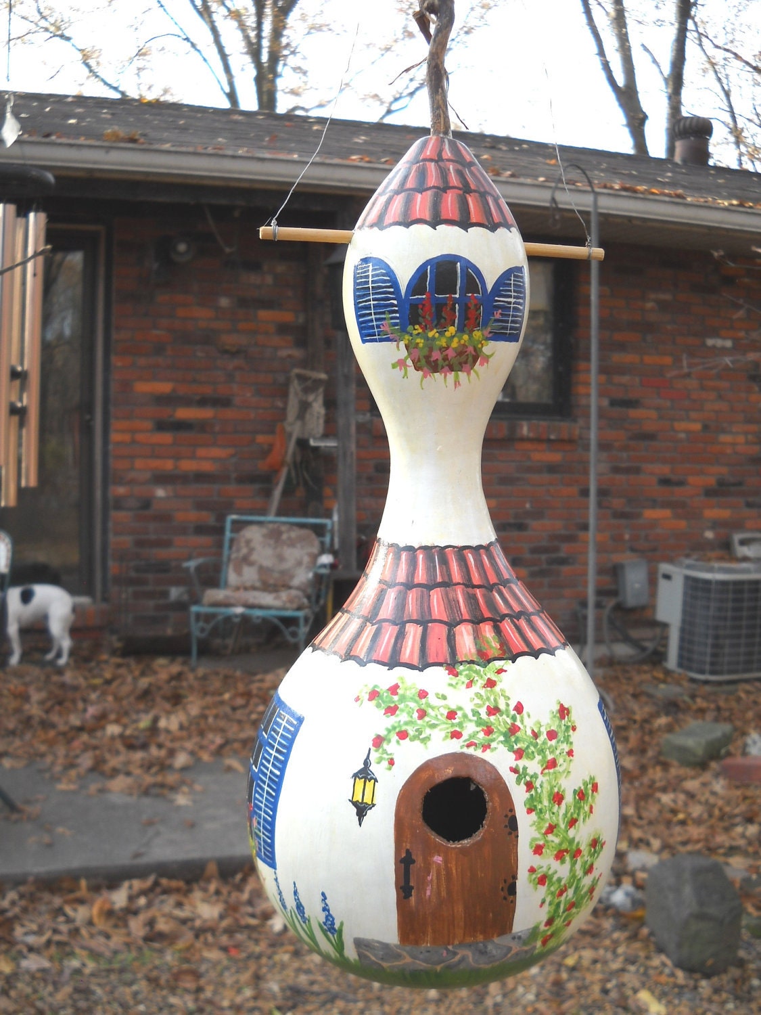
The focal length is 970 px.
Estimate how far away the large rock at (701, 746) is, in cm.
507.0
